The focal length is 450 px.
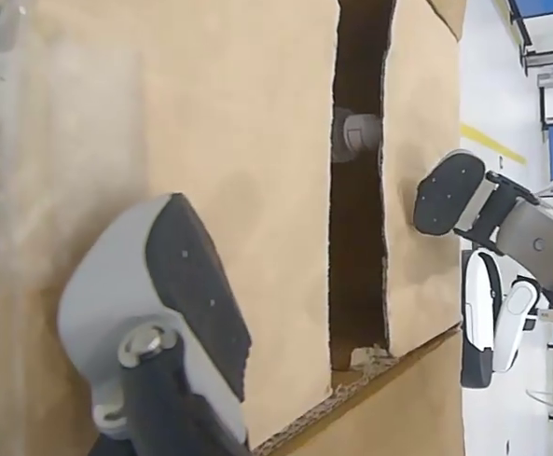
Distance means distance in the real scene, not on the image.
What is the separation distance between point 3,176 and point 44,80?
0.069 ft

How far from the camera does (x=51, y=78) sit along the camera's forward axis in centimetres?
10.5

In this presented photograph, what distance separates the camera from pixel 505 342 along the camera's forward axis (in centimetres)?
211.7

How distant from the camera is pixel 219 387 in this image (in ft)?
0.301

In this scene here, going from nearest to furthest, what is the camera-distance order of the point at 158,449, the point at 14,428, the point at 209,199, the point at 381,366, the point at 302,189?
the point at 158,449
the point at 14,428
the point at 209,199
the point at 302,189
the point at 381,366

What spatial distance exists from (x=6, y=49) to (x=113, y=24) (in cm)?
2.2

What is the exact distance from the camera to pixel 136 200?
4.73 inches

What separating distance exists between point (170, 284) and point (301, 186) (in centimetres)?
8.5

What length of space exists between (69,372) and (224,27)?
9.9 centimetres

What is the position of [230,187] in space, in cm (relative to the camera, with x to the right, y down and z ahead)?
(-1.4, -1.3, 14.7)

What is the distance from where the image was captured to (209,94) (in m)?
0.137

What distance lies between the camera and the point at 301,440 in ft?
0.578

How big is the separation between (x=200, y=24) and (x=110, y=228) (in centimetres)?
6.4

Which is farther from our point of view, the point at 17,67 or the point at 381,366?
the point at 381,366

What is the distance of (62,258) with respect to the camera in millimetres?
107

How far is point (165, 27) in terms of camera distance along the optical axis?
125 millimetres

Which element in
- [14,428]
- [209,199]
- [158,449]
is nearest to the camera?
[158,449]

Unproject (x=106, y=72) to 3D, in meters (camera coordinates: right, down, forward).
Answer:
(-0.038, -0.036, 0.113)

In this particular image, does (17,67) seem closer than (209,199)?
Yes

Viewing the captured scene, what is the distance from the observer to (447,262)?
0.329 m

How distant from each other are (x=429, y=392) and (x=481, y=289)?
6.850ft

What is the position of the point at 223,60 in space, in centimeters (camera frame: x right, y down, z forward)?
(-1.6, -5.0, 14.0)
